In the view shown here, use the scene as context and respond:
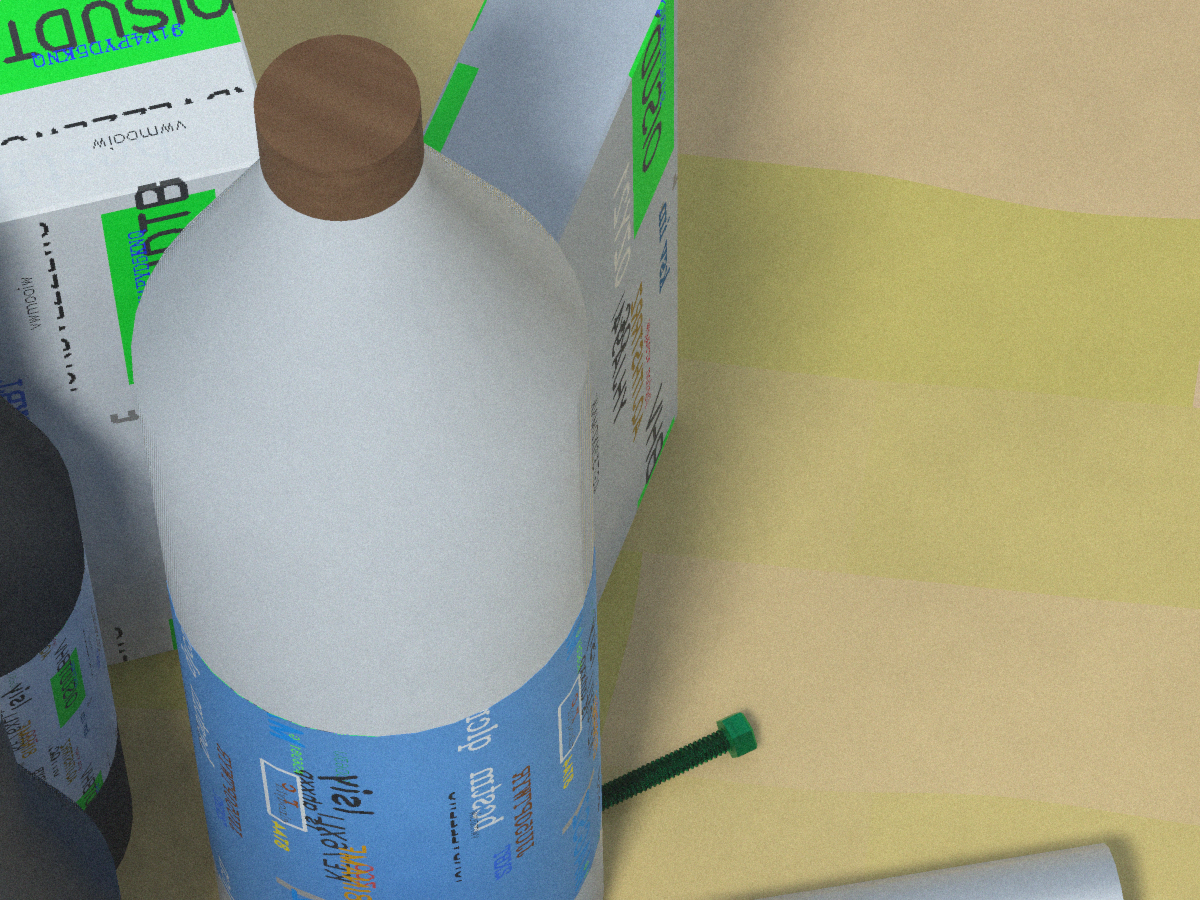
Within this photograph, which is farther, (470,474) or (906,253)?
(906,253)

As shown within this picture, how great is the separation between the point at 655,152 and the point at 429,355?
19.6 cm

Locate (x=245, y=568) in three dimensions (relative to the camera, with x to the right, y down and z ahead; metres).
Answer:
(-0.068, 0.023, 0.991)

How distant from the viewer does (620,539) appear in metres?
1.232

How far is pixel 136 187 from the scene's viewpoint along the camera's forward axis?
106.6 cm

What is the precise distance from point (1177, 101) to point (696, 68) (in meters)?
0.122

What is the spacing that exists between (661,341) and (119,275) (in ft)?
0.550

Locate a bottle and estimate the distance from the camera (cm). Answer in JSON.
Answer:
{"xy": [377, 509], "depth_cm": 96.6}

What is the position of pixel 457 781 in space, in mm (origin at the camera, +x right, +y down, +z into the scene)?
(-29, 68, 1057)

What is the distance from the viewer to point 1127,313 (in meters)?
1.271

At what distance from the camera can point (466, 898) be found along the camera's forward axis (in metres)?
1.102

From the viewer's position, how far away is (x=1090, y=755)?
3.958 ft

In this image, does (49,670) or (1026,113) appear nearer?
(49,670)

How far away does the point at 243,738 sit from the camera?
41.59 inches

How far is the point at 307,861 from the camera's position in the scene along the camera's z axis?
1089 millimetres

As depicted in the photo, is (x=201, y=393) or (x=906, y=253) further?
(x=906, y=253)

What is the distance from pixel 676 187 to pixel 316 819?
187mm

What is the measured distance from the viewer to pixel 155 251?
1085 mm
